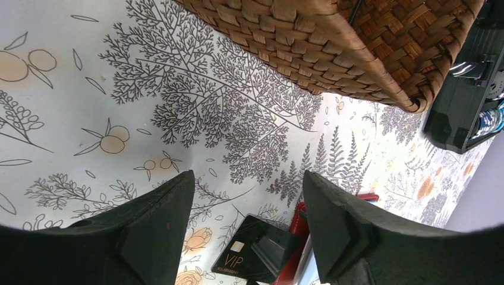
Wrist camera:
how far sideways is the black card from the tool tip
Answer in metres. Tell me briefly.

Maybe 0.002 metres to the right.

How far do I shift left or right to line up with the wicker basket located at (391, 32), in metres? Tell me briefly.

Just about 0.090 metres to the right.

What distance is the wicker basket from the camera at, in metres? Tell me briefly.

Approximately 0.162 metres.

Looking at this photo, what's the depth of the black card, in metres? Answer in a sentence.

The black card sits about 0.226 metres away.

